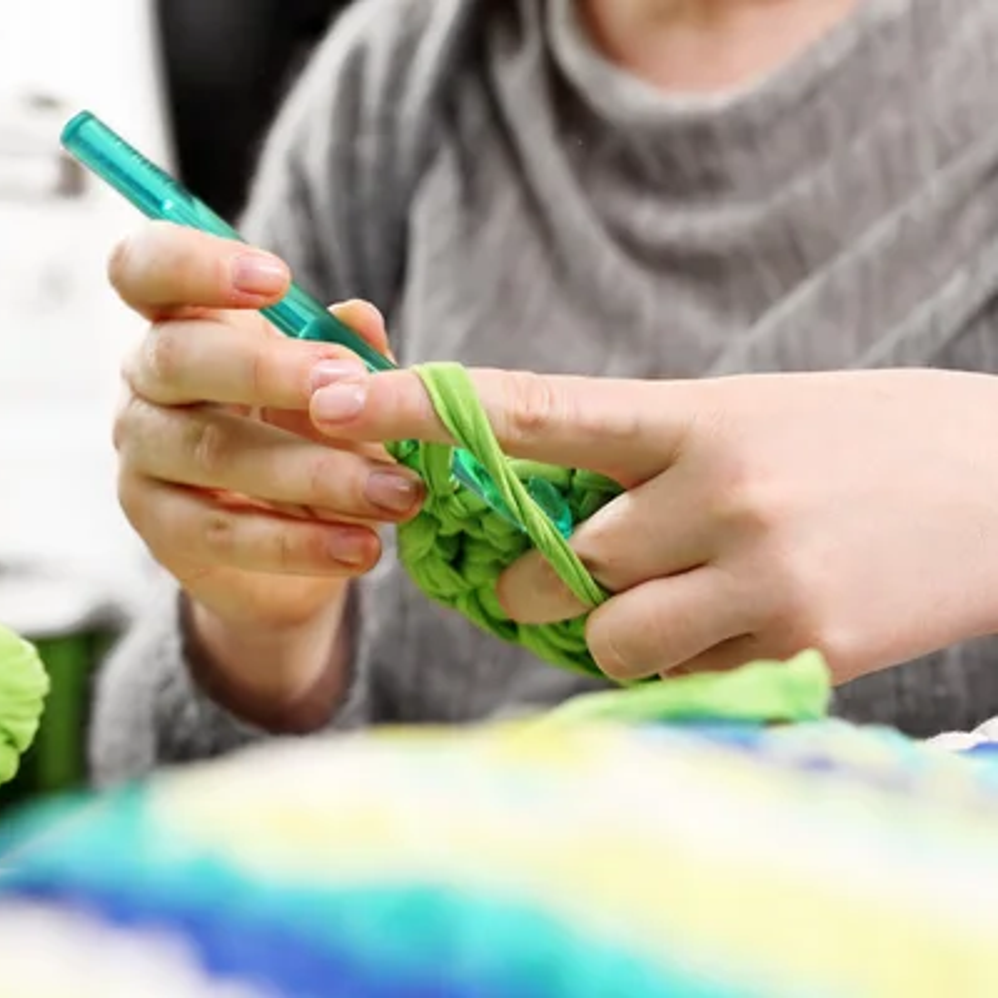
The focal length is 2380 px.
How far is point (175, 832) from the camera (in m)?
0.344
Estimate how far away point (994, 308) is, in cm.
64.9
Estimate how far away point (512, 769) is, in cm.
35.0
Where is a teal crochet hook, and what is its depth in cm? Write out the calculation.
Pixel: (288, 310)
Edges: (73, 121), (567, 535)
Apparent span = sqrt((567 - 73)^2 + (535 - 121)^2) = 645 px
Physical span: about 14.0 cm
Distance from the camera = focal length * physical span / apparent span = 2380 * 14.0 / 645 = 51.7 cm
